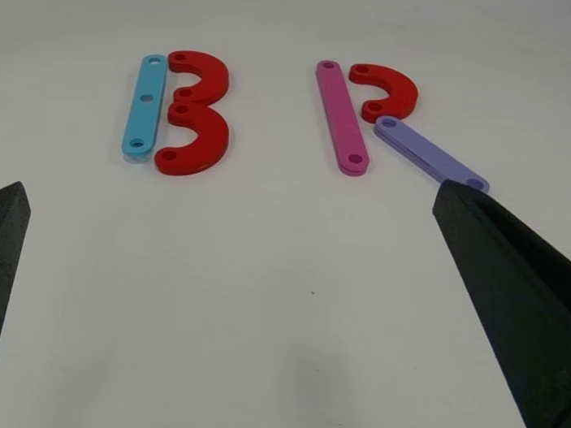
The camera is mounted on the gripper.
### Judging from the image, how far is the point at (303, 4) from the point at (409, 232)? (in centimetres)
Around 28.1 cm, point to point.

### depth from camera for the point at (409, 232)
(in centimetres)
30.4 cm from the camera.

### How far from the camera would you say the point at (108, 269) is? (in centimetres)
That's 26.5 cm.

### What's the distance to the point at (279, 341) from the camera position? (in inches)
That's 9.7 in.

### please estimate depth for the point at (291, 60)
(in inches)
The depth is 16.6 in.

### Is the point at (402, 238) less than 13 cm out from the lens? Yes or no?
no

